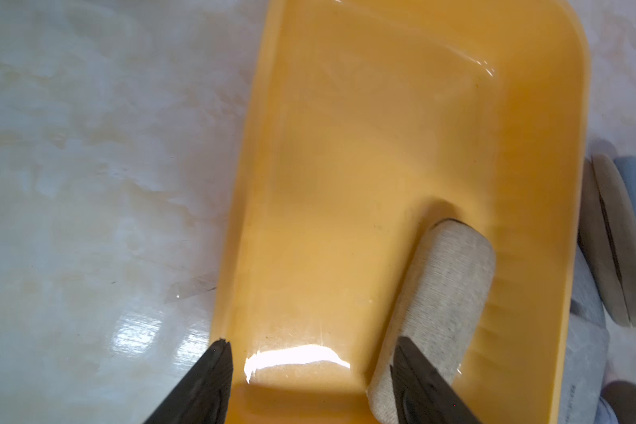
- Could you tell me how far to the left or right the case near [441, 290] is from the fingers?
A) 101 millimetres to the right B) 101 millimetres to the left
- A) 101 millimetres to the right
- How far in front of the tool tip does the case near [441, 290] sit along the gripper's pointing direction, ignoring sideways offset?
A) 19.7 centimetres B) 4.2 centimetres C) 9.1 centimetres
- C) 9.1 centimetres
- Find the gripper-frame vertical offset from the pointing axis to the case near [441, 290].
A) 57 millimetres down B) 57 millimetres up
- A) 57 millimetres down
